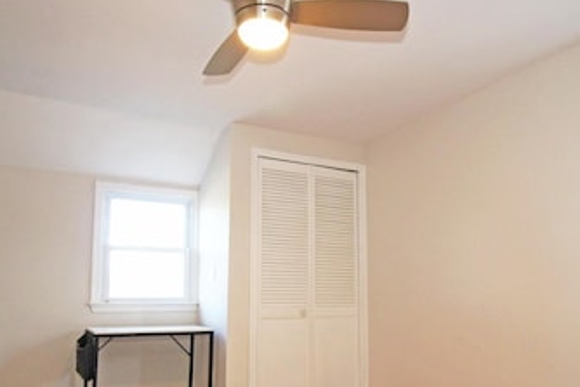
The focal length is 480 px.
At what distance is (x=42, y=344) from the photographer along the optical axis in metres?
3.77

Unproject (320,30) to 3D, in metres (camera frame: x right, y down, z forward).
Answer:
(0.17, -0.88, 2.80)

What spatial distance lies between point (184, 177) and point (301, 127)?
3.89 feet

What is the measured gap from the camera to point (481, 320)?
3162 mm

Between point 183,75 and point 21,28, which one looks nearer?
point 21,28

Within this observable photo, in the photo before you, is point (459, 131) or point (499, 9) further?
point (459, 131)

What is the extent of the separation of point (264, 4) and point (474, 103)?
2011 mm

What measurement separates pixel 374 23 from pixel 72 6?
154 centimetres

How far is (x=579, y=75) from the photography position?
287cm

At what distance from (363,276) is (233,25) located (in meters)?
2.43

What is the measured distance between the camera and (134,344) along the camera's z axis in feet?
13.2

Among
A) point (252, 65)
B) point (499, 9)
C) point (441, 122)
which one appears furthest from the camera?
point (441, 122)

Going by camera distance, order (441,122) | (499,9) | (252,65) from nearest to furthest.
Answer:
(499,9) < (252,65) < (441,122)

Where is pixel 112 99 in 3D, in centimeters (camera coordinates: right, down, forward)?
(-128, -65, 365)

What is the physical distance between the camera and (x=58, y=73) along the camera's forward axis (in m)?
3.28

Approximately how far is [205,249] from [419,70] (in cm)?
228

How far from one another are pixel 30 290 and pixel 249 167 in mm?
1997

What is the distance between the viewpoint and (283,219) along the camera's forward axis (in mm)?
4013

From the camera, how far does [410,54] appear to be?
305 centimetres

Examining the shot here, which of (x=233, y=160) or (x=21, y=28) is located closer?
(x=21, y=28)

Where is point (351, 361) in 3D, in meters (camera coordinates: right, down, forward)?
(0.54, 1.49, 4.05)

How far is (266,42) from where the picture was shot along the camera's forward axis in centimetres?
216

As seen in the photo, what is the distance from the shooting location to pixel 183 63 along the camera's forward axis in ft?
10.4
